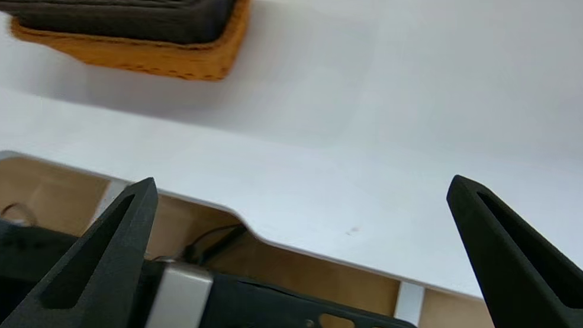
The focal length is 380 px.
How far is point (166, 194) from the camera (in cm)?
46.7
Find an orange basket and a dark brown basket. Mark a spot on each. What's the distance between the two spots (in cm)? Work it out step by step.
Orange basket: pixel (201, 62), depth ≈ 45.8 cm
Dark brown basket: pixel (169, 16), depth ≈ 40.5 cm
Difference in the image plane ≈ 3.9 cm
Depth difference = 45.8 − 40.5 = 5.3 cm
Distance = √(difference in the image plane² + depth difference²) = √(3.9² + 5.3²) = 6.6 cm
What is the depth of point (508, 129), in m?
0.432
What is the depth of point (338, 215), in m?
0.418
